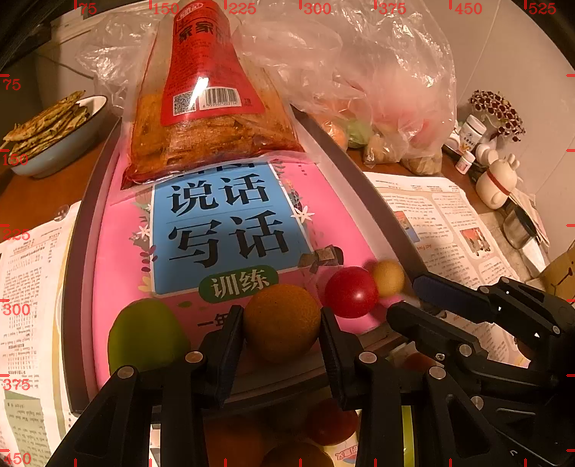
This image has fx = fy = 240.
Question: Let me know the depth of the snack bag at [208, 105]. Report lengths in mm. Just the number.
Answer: 174

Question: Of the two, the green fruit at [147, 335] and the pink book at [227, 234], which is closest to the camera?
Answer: green fruit

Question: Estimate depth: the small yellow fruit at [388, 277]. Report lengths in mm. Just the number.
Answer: 145

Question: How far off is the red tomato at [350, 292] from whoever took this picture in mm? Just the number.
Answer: 127

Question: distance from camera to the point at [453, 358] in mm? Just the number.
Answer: 75

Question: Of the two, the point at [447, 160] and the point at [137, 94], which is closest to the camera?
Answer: point at [137, 94]

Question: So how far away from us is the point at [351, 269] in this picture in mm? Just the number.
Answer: 135

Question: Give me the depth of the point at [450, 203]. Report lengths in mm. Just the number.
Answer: 282

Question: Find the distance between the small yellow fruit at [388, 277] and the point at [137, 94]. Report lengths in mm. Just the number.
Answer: 289

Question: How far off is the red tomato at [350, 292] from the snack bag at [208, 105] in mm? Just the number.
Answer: 184

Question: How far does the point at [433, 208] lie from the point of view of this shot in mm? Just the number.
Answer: 261

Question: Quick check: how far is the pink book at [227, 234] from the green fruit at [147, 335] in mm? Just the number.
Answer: 96

